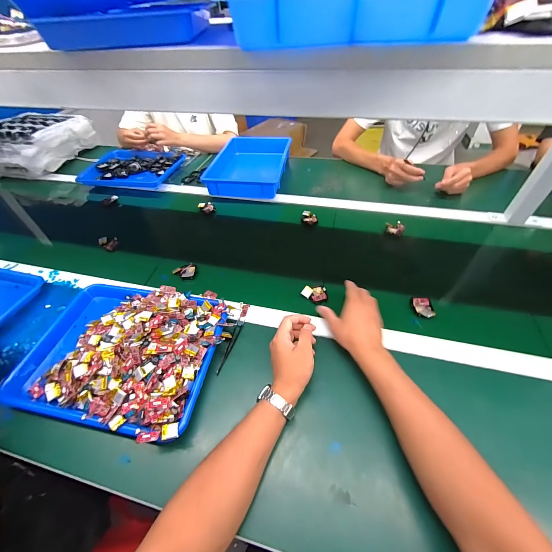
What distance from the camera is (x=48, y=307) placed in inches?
22.35

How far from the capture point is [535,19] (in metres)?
0.202

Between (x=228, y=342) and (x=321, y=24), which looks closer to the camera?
(x=321, y=24)

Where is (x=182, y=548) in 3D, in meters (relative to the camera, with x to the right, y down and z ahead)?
(-0.097, 0.282, 0.270)

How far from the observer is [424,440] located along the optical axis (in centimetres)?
32.3

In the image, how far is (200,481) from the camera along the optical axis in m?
0.310

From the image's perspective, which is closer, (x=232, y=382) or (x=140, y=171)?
(x=232, y=382)

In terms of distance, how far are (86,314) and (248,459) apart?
17.64 inches

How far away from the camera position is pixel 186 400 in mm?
405

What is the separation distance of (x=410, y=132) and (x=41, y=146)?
1.284 m

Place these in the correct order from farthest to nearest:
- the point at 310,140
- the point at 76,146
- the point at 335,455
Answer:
the point at 310,140
the point at 76,146
the point at 335,455

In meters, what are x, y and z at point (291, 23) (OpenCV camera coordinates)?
(0.013, -0.204, 0.212)

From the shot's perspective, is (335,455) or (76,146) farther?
(76,146)

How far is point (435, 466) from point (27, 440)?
2.011 feet

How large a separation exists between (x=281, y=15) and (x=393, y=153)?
956 millimetres

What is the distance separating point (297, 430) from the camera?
401mm

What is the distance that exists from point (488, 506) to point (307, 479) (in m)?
0.203

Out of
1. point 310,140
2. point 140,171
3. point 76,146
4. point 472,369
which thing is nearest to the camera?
point 472,369

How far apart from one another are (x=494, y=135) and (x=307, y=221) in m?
0.691

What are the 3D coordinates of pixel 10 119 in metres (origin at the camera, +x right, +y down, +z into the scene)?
(-1.015, -0.599, 1.001)

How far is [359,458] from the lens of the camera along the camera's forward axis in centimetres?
36.8

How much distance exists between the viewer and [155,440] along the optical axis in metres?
0.364

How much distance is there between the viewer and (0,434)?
0.436 meters
